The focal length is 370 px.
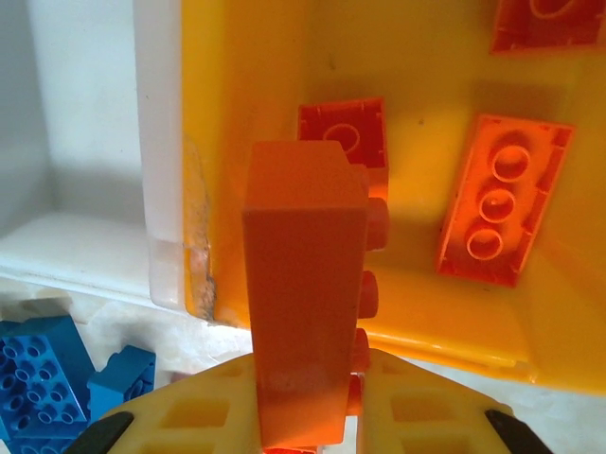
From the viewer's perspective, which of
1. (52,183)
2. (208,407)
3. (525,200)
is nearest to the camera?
(208,407)

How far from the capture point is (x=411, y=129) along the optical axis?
0.474ft

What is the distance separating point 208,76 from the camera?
8.0 centimetres

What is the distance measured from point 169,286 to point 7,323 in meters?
0.202

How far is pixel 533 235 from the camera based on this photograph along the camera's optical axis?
0.136 meters

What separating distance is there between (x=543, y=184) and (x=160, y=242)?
0.130 meters

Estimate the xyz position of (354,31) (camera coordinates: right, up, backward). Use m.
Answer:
(0.019, 0.073, -0.136)

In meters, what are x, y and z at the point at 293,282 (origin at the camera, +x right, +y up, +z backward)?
(-0.002, -0.009, -0.063)

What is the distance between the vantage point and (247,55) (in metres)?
0.092

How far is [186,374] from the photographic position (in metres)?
0.220

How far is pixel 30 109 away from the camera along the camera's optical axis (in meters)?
0.171

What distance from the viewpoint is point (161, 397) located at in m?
0.069

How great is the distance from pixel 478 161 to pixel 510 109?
0.075 feet

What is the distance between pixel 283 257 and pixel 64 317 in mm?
216

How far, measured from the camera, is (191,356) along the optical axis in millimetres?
214

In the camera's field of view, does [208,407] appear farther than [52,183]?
No

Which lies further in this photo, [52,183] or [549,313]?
[52,183]

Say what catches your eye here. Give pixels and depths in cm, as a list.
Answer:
- long orange brick (303, 312): 6.7 cm
